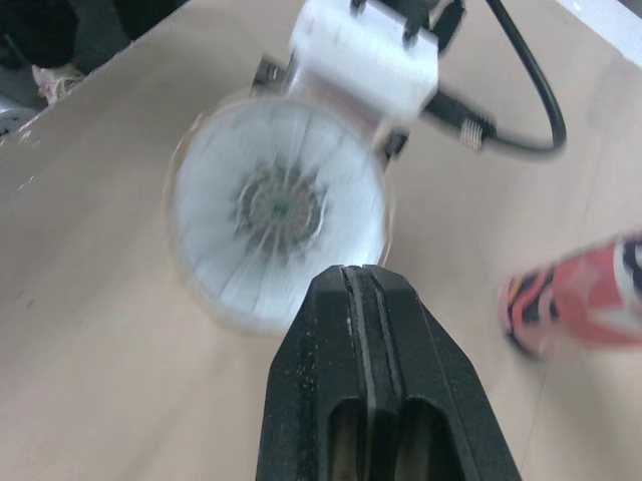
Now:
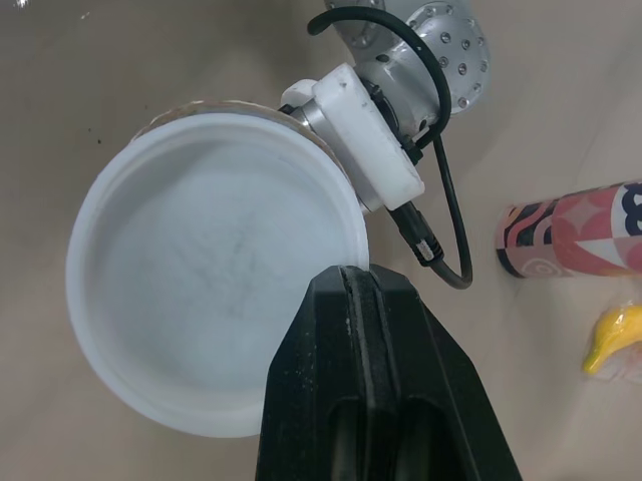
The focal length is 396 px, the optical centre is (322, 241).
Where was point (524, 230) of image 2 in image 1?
[527, 305]
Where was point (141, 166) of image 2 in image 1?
moved
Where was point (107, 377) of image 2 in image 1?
moved
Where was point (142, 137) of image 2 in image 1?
moved
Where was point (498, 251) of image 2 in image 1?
[507, 336]
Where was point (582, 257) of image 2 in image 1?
[600, 329]
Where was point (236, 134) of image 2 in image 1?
moved
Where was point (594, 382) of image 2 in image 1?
out of view
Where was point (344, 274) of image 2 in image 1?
on the gripper
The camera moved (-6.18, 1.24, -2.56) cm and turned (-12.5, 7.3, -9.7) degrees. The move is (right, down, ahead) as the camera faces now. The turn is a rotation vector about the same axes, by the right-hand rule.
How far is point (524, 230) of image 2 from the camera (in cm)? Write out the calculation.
Match in image 1: (527, 305)
Lens distortion: small
Without the rotation = (527, 305) rotated by (12.5, -7.3, 9.7) degrees = (458, 244)
Disparity in x = 458 − 524 = -66 px
Pixels from centre = 458 − 322 = 136 px
Depth = (focal length × move right − pixels from centre × move ahead) ÷ disparity = (396 × (-6.18) − 136 × (-2.56)) ÷ (-66) = (-2447.28 − (-348.16)) ÷ (-66) = -2099.12 ÷ (-66) = 31.8 cm
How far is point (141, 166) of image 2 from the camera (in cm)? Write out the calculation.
Match in image 1: it moved, so can't triangulate
Depth by eye ≈ 8.9 cm
